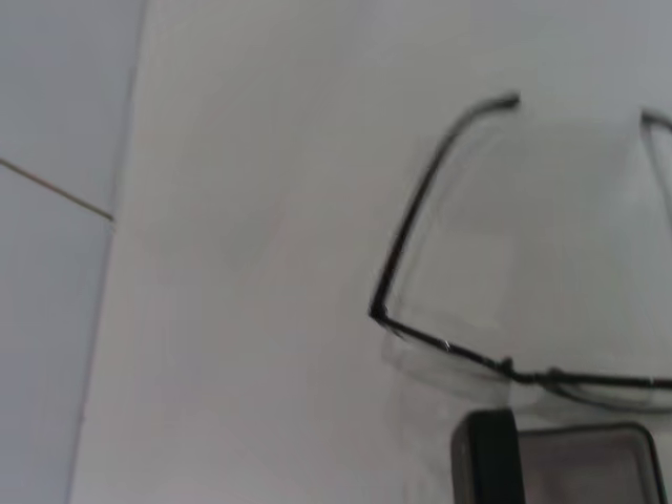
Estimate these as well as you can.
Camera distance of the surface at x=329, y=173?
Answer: approx. 0.406 m
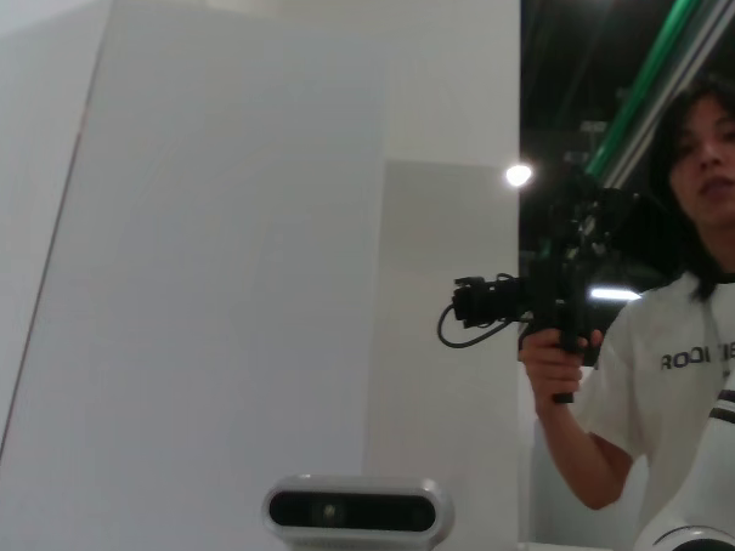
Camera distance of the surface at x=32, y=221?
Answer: approx. 0.859 m
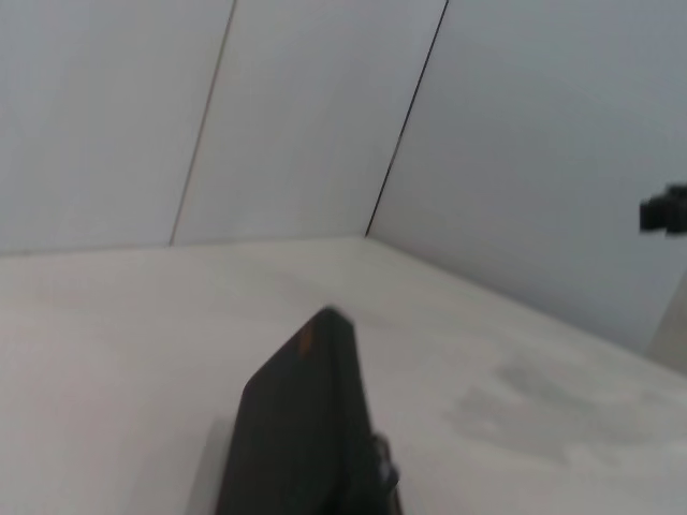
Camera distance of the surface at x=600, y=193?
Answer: approx. 0.823 m
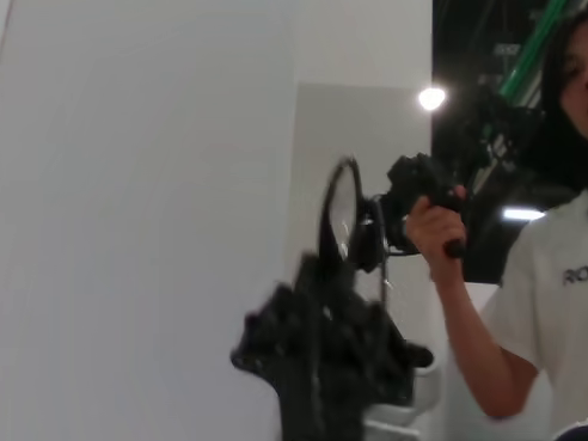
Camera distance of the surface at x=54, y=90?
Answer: approx. 0.949 m
